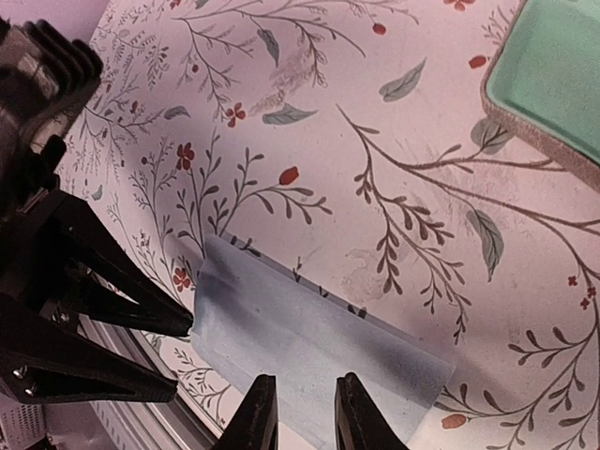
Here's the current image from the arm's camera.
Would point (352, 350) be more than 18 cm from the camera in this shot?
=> No.
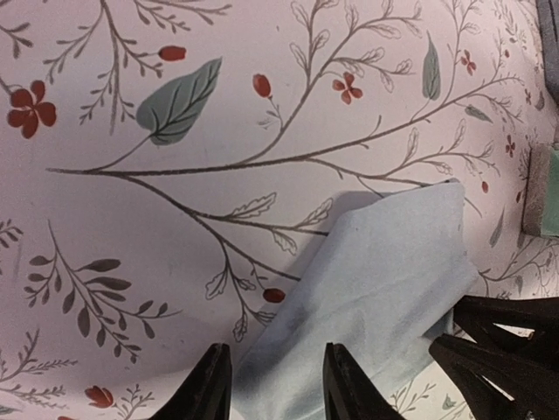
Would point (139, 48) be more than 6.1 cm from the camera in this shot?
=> Yes.
